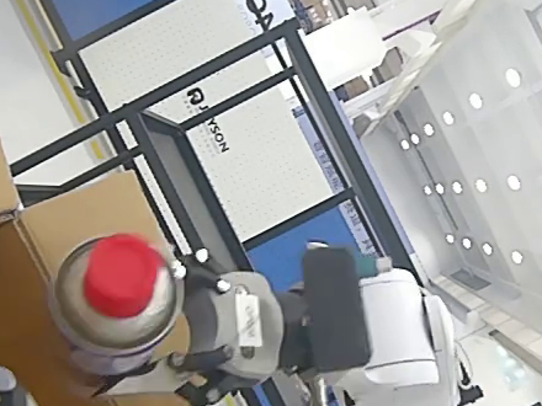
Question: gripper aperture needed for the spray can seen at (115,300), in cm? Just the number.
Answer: 5.9

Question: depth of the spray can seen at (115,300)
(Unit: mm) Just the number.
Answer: 271

